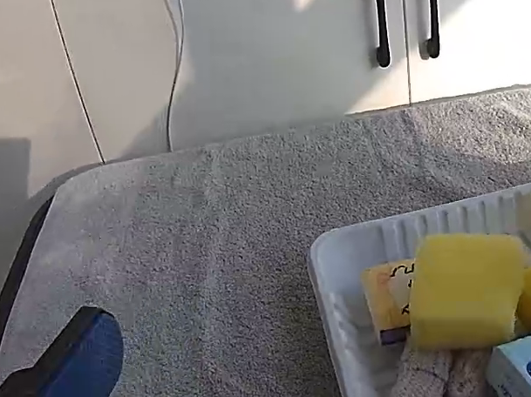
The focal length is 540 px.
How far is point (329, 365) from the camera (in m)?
0.30
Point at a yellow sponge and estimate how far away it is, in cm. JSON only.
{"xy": [467, 279], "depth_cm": 27.5}
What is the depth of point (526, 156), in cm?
46.2
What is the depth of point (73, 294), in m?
0.37
